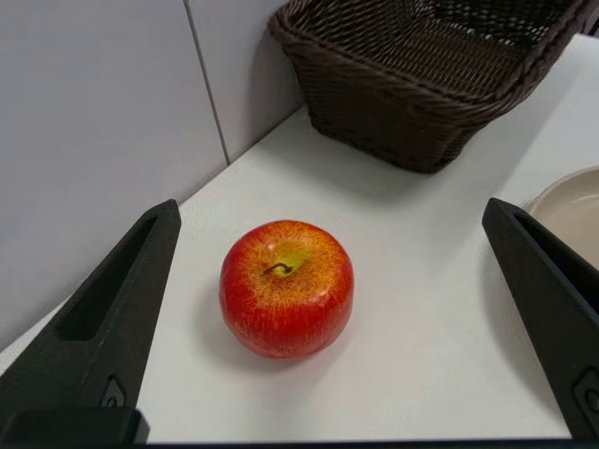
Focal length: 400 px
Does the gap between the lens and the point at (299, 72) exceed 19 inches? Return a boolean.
False
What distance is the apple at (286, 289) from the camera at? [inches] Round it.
Roughly 9 inches.
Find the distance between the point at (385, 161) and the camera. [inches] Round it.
About 15 inches from the camera.
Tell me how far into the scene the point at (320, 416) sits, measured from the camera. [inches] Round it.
Looks like 9 inches.
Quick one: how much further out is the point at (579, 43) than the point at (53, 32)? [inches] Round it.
Around 10 inches, I think.
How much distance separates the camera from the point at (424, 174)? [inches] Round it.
I'd estimate 14 inches.
